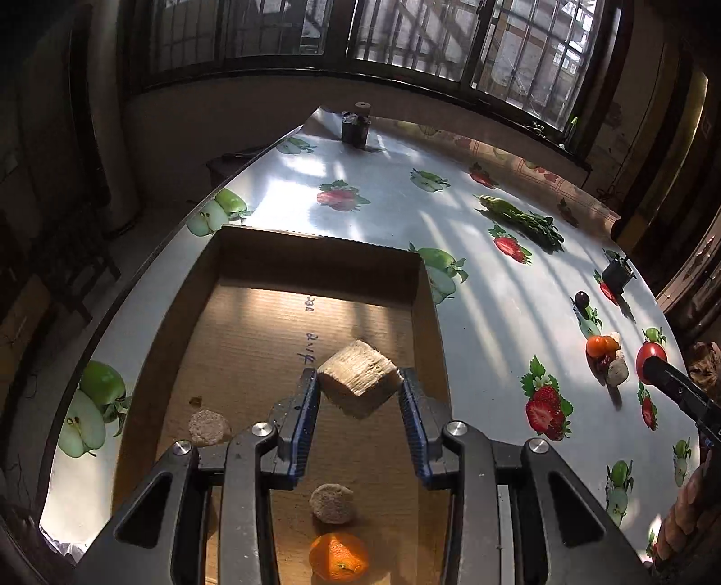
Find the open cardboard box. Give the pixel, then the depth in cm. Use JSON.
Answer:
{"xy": [316, 261], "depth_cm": 25.9}

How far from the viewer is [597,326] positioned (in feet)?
0.991

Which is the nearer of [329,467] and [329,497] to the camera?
[329,497]

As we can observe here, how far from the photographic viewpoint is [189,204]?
4.743 ft

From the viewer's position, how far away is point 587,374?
244 millimetres

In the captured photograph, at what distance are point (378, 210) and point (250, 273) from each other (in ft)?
0.638

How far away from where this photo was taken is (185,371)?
18.0 centimetres

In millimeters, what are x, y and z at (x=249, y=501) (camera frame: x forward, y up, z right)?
(48, -46, -25)

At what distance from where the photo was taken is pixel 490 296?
0.953 ft

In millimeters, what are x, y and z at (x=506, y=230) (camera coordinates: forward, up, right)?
(402, 121, 243)

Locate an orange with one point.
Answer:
(339,556)

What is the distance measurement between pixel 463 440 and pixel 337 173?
431mm

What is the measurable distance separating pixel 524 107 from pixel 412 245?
1281 mm

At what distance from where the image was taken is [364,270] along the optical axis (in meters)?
0.265

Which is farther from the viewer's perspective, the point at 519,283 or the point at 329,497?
the point at 519,283

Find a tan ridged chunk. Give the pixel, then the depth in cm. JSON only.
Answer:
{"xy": [358, 378], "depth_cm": 10.7}

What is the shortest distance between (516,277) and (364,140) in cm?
41.5

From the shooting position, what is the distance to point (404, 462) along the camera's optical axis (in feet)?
0.554

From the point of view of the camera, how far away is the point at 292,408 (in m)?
0.088
